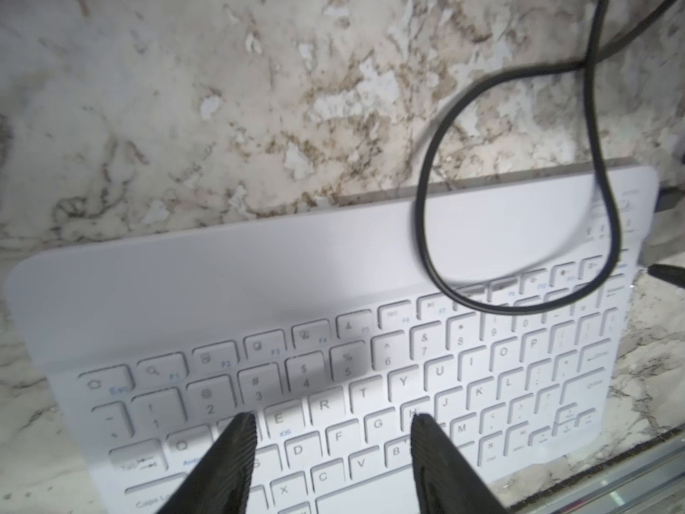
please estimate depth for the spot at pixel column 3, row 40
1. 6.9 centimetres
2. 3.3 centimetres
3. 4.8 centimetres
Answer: 1. 6.9 centimetres
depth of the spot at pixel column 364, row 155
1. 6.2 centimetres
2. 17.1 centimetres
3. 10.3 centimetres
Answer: 3. 10.3 centimetres
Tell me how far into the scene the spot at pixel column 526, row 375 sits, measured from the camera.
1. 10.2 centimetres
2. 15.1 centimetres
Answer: 2. 15.1 centimetres
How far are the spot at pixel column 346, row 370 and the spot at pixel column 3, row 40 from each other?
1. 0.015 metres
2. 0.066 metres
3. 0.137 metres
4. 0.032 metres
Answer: 3. 0.137 metres
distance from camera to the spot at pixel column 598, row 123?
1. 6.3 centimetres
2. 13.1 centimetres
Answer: 2. 13.1 centimetres
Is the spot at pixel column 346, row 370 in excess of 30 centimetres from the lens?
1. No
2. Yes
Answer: 1. No
